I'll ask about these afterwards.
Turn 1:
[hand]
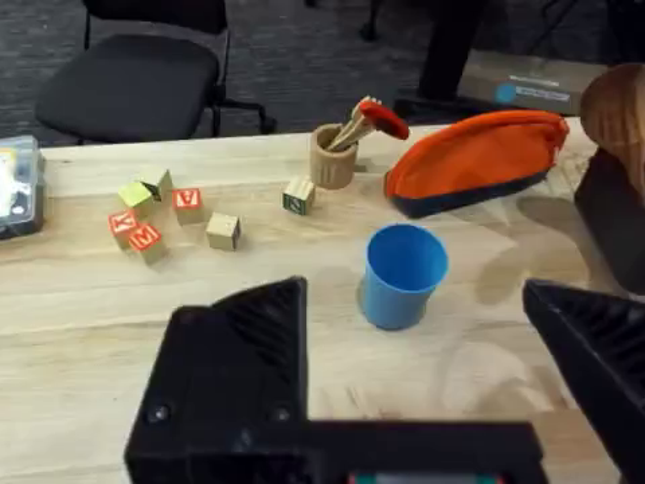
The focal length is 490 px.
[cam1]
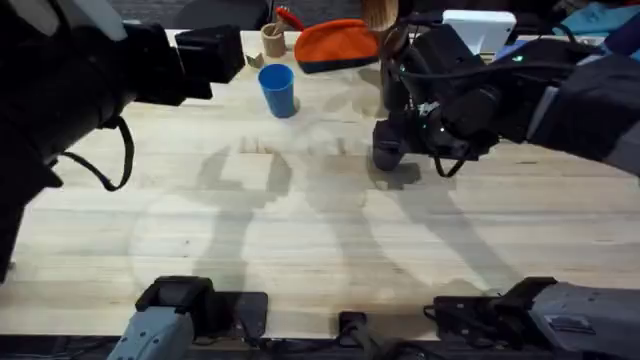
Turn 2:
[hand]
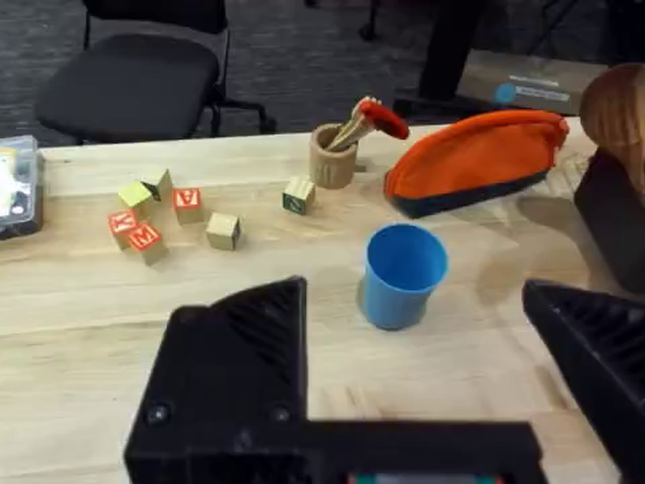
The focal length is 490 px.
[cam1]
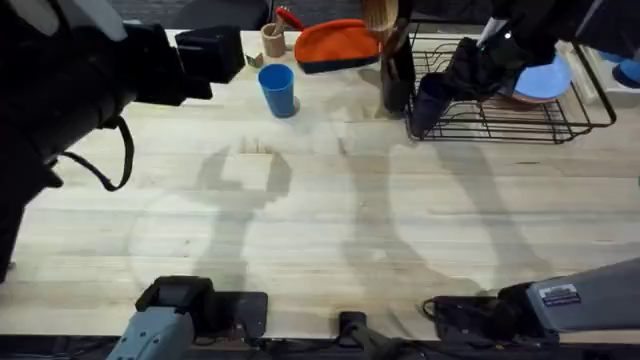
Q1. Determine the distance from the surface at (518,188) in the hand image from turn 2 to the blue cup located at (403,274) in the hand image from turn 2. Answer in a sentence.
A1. Taking depth into account, the surface at (518,188) in the hand image from turn 2 and the blue cup located at (403,274) in the hand image from turn 2 are 0.23 m apart.

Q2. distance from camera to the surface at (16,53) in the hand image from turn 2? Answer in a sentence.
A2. The camera sees the surface at (16,53) in the hand image from turn 2 at a depth of 2.14 m.

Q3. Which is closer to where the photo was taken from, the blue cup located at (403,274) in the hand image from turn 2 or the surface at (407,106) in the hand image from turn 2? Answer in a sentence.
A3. For the blue cup located at (403,274) in the hand image from turn 2 versus the surface at (407,106) in the hand image from turn 2, closer to the camera is the blue cup located at (403,274) in the hand image from turn 2.

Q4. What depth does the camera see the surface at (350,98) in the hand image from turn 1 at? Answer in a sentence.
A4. From where the picture was taken, the surface at (350,98) in the hand image from turn 1 is about 2.07 m away.

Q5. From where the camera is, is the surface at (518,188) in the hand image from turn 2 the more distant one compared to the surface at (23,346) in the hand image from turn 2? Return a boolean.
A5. true

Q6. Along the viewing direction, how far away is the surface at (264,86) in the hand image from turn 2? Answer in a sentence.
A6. The surface at (264,86) in the hand image from turn 2 lies at roughly 2.09 m from the camera.

